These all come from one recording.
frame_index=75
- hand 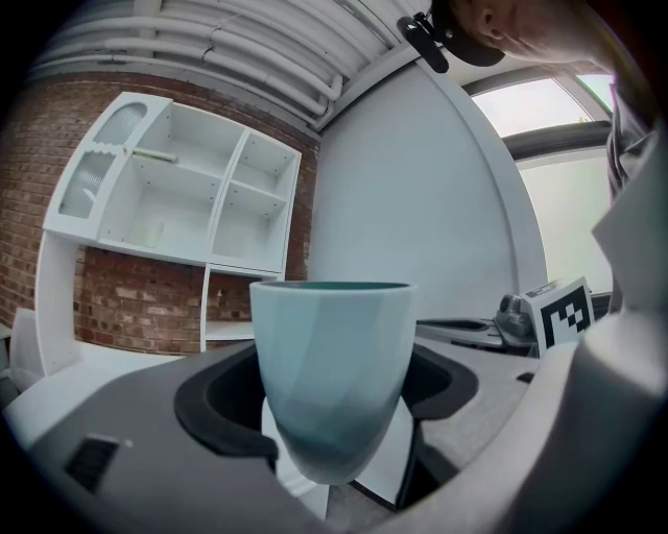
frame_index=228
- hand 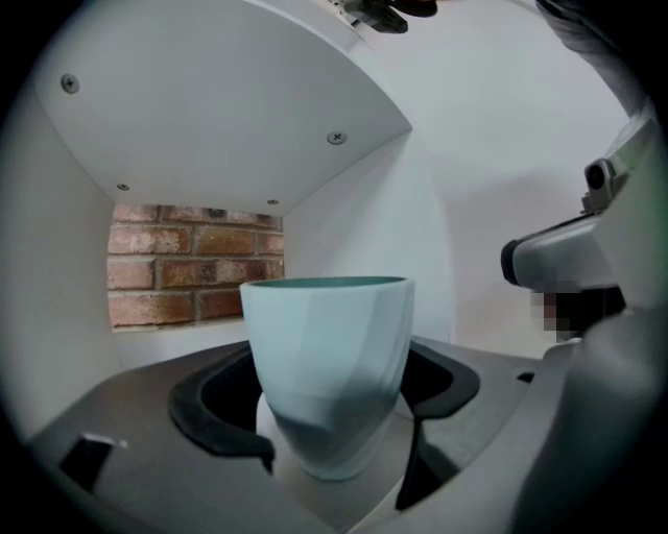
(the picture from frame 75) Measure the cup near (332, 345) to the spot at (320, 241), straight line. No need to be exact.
0.98 m
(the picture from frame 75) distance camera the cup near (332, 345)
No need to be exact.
0.05 m
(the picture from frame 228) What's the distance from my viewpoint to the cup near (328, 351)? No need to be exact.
0.05 m
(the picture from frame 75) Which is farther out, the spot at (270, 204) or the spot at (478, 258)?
the spot at (270, 204)
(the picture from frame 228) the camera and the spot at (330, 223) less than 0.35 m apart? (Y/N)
Y
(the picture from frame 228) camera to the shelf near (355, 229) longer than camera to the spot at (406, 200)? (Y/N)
Y
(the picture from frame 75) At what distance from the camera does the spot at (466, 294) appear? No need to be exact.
0.41 m
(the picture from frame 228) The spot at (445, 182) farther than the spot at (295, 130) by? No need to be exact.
0.25 m
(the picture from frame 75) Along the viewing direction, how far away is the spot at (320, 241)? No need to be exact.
1.01 m
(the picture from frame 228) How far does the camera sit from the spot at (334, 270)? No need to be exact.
0.16 m
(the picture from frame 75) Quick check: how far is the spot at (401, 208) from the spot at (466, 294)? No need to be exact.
0.42 m
